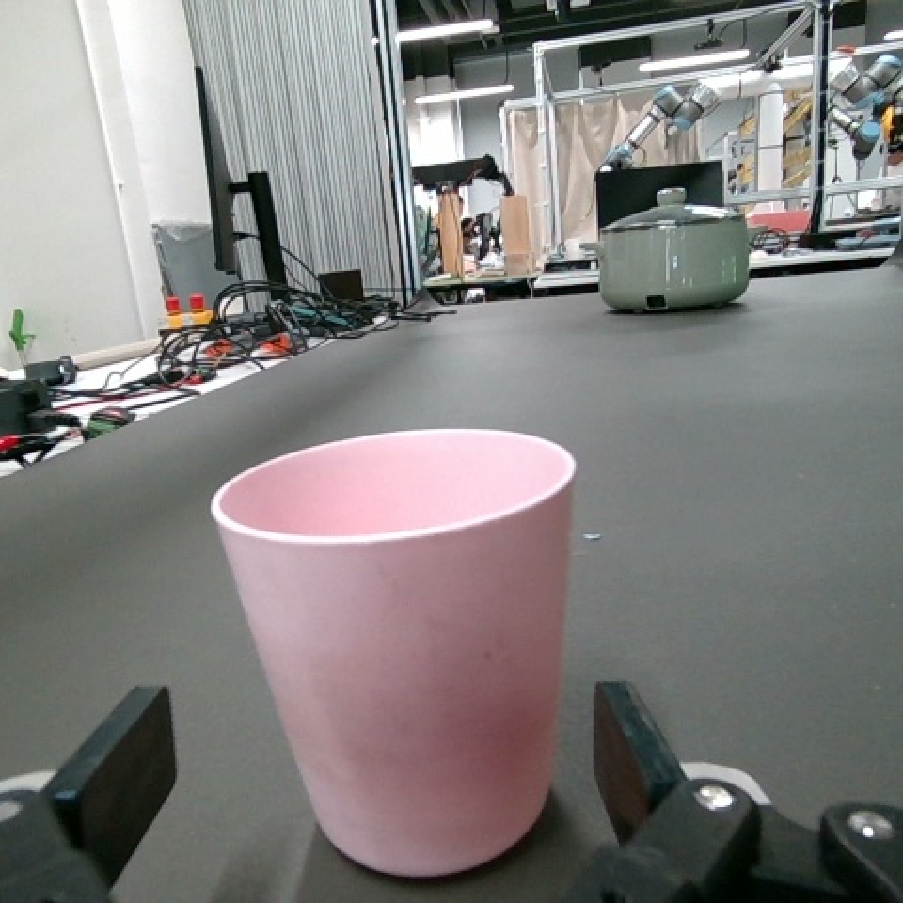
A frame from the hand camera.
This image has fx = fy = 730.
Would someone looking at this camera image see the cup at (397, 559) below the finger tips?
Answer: no
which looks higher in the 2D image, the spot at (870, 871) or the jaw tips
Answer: the jaw tips
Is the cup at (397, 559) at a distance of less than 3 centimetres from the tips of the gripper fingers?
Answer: no
